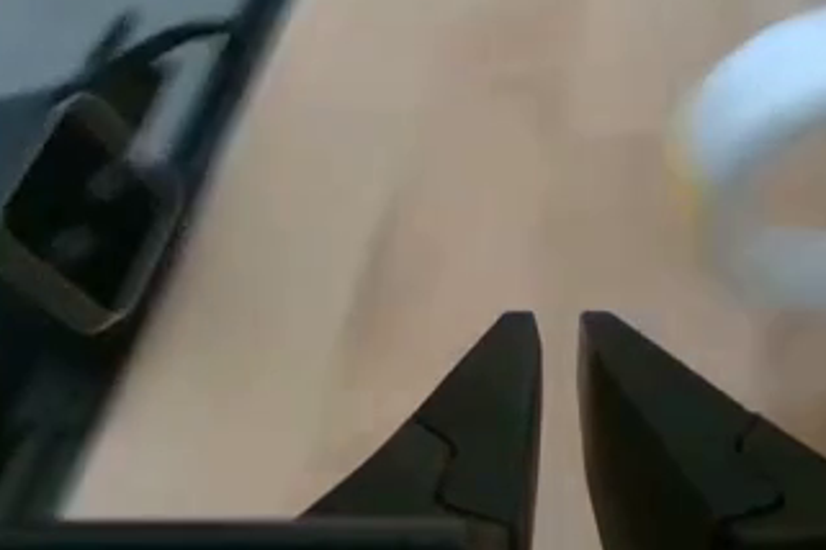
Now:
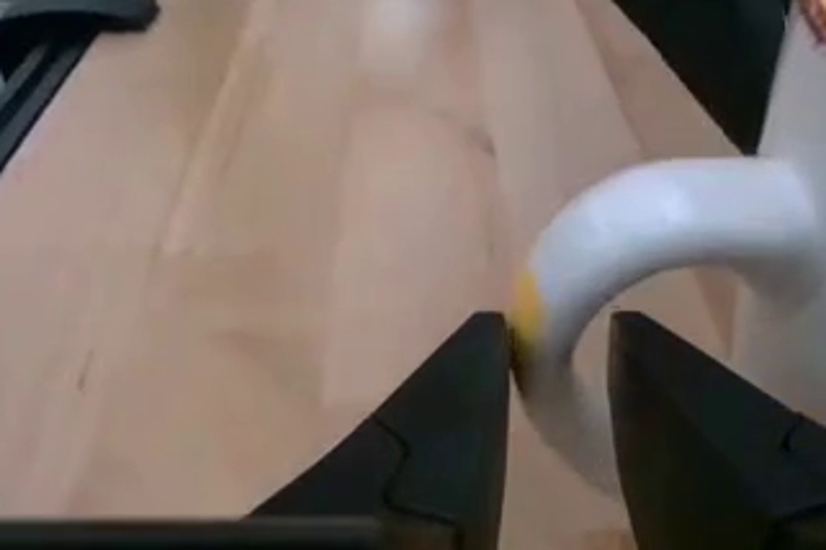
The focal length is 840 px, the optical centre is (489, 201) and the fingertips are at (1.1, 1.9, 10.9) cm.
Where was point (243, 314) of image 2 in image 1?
[517, 57]
